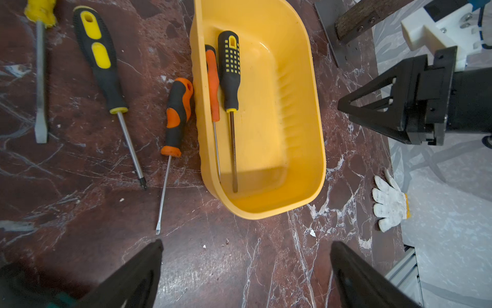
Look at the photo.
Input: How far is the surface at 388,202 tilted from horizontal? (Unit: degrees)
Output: about 3°
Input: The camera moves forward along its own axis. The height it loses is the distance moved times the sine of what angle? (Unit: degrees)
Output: about 57°
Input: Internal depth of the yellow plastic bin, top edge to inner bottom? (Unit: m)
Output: about 0.06 m
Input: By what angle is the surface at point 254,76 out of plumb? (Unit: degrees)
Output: about 89°
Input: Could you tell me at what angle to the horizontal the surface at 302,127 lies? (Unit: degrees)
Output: about 85°
